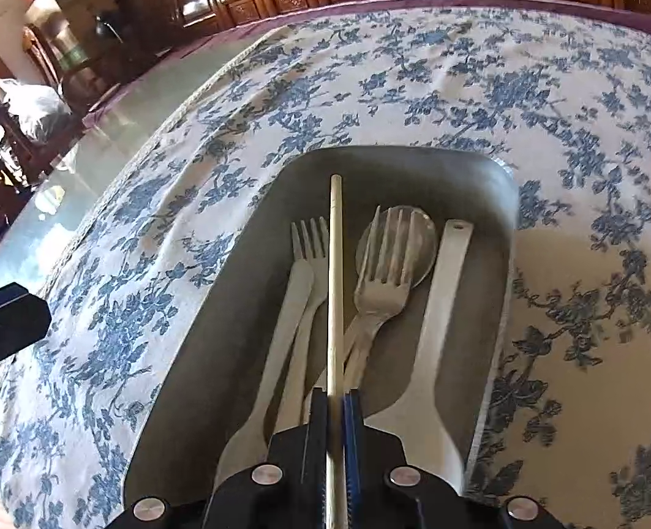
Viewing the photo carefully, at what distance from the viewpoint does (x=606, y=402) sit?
126 millimetres

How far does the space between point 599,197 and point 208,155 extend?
334 millimetres

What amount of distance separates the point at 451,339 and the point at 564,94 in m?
0.263

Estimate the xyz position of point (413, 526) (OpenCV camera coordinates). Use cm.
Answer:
(1.8, 5.2, 6.1)

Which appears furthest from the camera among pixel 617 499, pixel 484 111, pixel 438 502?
pixel 484 111

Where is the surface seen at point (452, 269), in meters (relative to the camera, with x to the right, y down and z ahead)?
(0.060, 0.002, 0.173)

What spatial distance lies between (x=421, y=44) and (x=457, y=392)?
40.3cm

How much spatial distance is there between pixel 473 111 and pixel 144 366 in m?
0.310

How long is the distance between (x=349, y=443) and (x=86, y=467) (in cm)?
21.0

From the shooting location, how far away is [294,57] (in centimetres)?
46.7

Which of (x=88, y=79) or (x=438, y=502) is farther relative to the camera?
(x=88, y=79)

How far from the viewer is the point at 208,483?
0.495ft

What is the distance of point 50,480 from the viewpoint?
0.187 m

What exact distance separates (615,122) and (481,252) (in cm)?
19.7

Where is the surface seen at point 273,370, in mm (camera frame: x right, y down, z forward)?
(-25, 51, 176)

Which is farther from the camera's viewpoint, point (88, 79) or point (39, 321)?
point (88, 79)

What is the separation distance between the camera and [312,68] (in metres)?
0.418

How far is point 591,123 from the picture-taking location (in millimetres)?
232

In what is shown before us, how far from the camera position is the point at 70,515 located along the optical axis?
16.6 centimetres

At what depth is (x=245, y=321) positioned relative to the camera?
0.586 feet

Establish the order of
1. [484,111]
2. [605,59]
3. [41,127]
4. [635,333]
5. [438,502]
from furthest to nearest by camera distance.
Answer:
[41,127] > [605,59] > [484,111] > [635,333] > [438,502]

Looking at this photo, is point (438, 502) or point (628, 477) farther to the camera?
point (628, 477)

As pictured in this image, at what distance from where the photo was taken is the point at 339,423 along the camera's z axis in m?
0.108
